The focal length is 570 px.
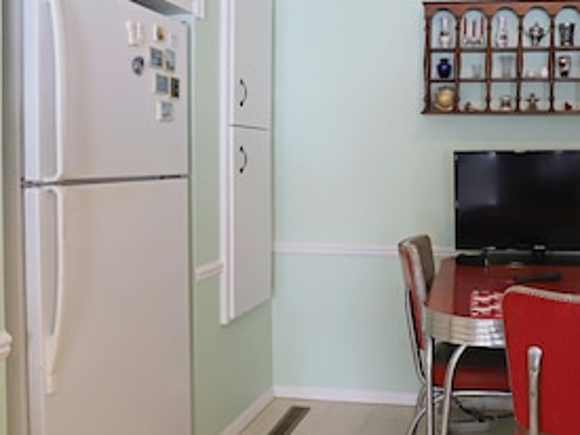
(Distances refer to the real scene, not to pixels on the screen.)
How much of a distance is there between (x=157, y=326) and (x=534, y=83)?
207 cm

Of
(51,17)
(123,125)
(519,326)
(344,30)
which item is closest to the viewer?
(519,326)

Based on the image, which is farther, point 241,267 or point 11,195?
point 241,267

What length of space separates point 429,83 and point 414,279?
1.25 meters

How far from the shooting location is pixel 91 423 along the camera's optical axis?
81.0 inches

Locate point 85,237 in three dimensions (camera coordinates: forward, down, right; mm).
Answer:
(1966, 47, -590)

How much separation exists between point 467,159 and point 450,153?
0.96 feet

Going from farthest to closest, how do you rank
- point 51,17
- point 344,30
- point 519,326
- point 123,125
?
point 344,30 > point 123,125 > point 51,17 > point 519,326

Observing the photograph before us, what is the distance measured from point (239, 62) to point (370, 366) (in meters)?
1.77

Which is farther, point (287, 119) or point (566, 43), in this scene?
point (287, 119)

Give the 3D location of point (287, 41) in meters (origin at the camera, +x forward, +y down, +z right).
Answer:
(3.20, -0.99, 0.01)

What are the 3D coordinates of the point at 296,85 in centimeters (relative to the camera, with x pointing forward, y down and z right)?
(321, -74, 6)

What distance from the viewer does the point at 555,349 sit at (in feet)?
4.57

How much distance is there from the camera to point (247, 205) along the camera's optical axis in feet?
9.70

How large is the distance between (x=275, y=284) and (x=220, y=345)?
0.60 meters

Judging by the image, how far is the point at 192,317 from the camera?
8.62ft

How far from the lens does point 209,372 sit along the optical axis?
2.79 meters

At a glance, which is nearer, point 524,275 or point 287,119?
point 524,275

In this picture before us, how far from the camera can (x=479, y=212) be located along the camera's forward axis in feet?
8.75

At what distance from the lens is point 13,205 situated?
5.99 ft

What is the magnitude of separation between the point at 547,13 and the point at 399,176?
3.82 feet

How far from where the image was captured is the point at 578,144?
271 centimetres

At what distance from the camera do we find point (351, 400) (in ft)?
10.8
